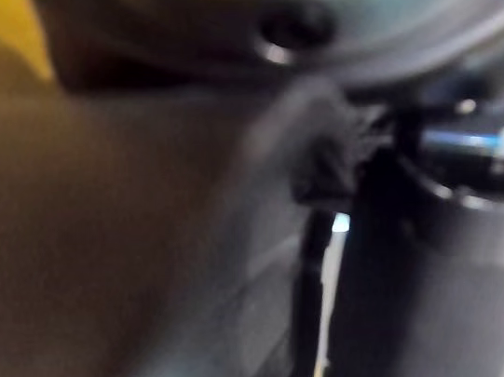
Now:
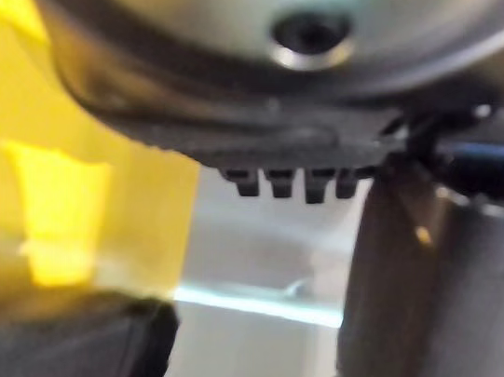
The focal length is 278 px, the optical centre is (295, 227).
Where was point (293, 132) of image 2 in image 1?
moved
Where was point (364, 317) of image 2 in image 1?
on the gripper
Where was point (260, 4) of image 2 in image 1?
moved
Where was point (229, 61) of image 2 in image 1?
moved
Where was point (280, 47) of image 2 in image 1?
moved
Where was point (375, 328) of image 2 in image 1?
on the gripper
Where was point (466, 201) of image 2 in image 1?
on the gripper
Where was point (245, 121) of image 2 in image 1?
moved
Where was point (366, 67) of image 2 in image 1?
moved
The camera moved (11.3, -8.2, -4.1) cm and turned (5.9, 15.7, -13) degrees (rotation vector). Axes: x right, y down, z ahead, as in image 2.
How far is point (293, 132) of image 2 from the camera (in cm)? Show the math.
Same point in image 1: it moved, so can't triangulate
Depth by eye ≈ 5.3 cm
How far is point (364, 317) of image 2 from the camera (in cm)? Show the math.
Same point in image 1: it moves with the camera, so can't triangulate
Depth by eye ≈ 6.7 cm
